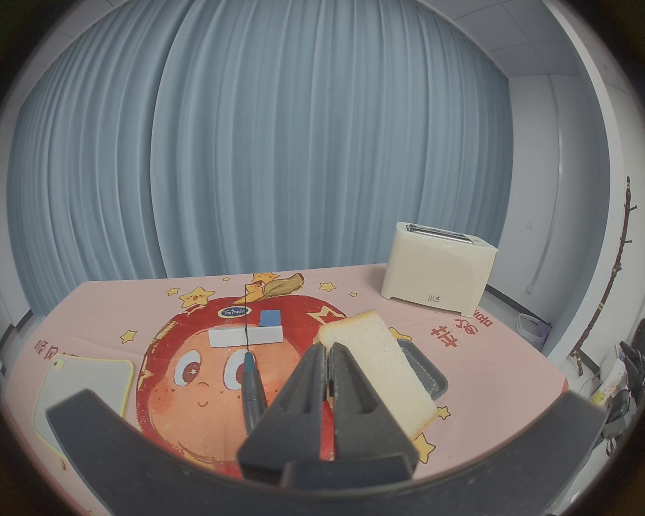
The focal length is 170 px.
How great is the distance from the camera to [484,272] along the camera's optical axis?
0.899 feet

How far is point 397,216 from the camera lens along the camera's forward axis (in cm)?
110.2

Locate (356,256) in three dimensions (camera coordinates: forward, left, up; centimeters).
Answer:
(114.2, -22.2, 0.8)

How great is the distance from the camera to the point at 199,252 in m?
0.827

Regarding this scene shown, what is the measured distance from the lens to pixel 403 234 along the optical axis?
1.079 ft

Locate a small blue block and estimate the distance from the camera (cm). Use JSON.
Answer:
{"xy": [269, 317], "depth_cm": 31.1}

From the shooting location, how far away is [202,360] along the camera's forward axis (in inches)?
7.99

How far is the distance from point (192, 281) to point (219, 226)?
0.548 m

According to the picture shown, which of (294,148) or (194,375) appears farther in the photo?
(294,148)

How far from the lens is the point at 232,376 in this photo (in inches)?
7.55

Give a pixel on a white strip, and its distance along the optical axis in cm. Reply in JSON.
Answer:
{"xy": [240, 336], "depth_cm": 24.0}

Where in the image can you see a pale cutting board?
[79,386]

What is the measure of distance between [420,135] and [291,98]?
32.75 inches

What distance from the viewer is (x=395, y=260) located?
0.350 metres

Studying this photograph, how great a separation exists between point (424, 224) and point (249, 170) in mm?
1207

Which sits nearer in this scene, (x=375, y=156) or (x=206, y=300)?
(x=206, y=300)

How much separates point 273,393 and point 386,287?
0.990 feet

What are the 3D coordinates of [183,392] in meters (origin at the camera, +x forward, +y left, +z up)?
(0.152, 0.176, -0.171)

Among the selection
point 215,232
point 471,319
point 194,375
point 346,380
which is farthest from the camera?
point 215,232

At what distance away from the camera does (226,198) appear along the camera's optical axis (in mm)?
785
